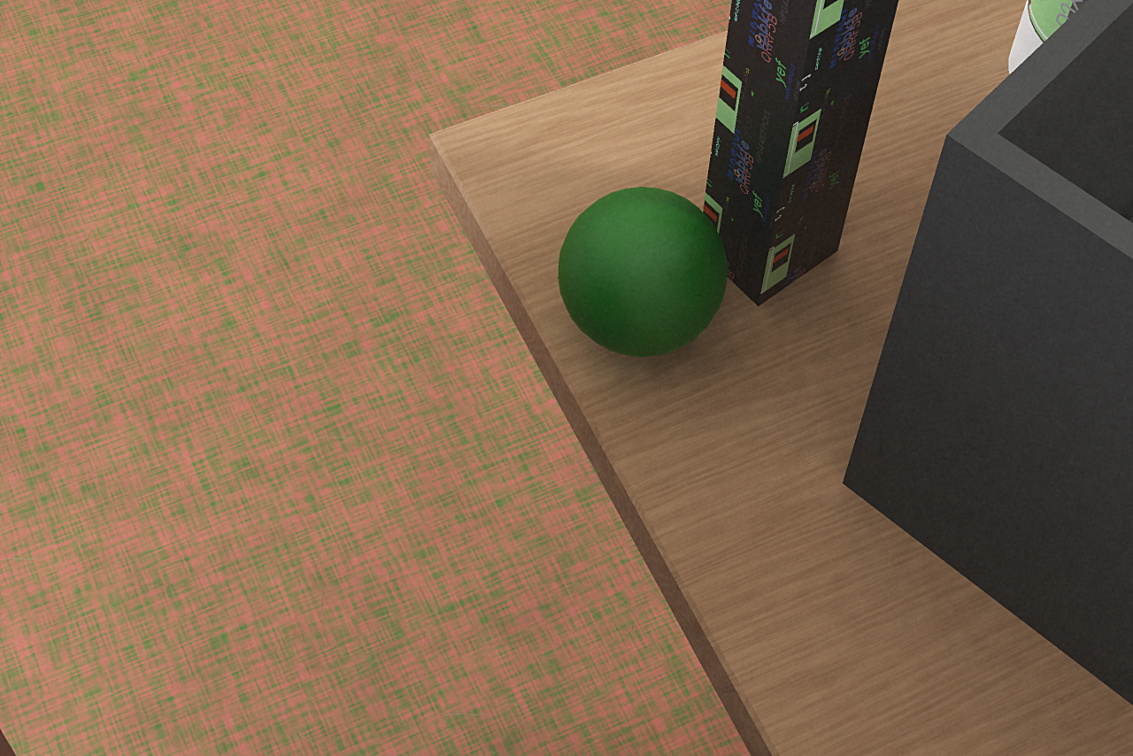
In the comparison between the spot at pixel (93, 347) and the ball at pixel (643, 272), the closer to the camera is the ball at pixel (643, 272).
The range from the camera to the spot at pixel (755, 180) is 30 inches.
Between the spot at pixel (624, 467) and the spot at pixel (399, 685), the one that lies farther from the camera is the spot at pixel (399, 685).
From the viewpoint of this photo, the spot at pixel (933, 503) is 29 inches away.
In the depth comparison of the spot at pixel (425, 428) and the spot at pixel (878, 330), the closer one is the spot at pixel (878, 330).
The Euclidean distance from the spot at pixel (425, 428) to the ball at pixel (643, 272) measures 36 inches.
